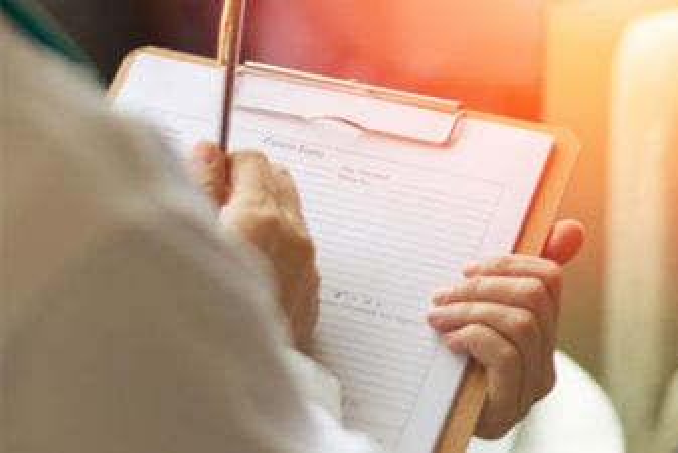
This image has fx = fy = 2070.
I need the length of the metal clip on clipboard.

11.5 centimetres

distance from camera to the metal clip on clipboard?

107.6 centimetres

